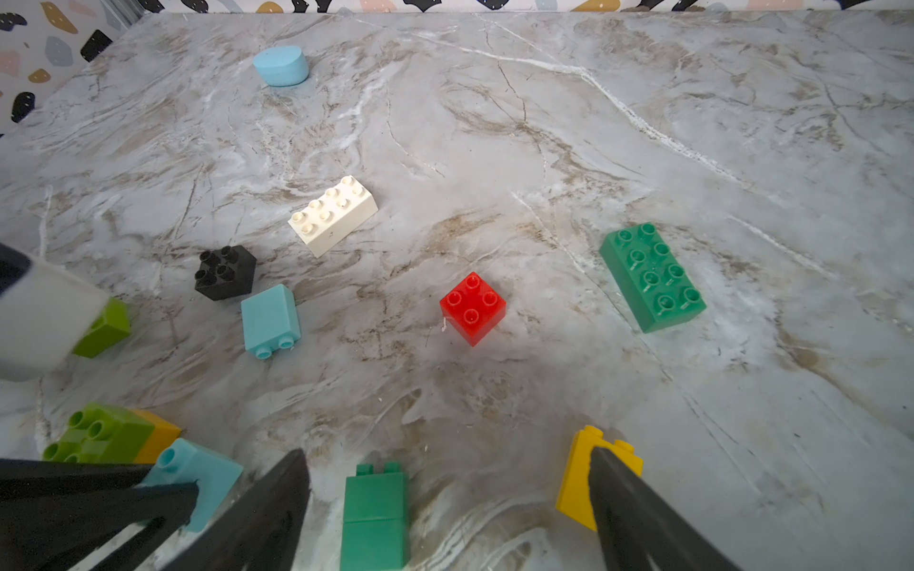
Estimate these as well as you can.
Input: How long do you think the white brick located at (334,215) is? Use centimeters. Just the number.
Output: 6
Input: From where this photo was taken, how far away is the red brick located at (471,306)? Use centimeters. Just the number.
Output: 21
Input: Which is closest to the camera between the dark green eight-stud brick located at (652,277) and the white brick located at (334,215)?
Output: dark green eight-stud brick
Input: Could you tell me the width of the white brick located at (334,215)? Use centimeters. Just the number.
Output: 4
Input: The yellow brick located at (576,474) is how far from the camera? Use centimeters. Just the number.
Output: 16
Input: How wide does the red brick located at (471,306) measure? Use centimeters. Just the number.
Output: 3
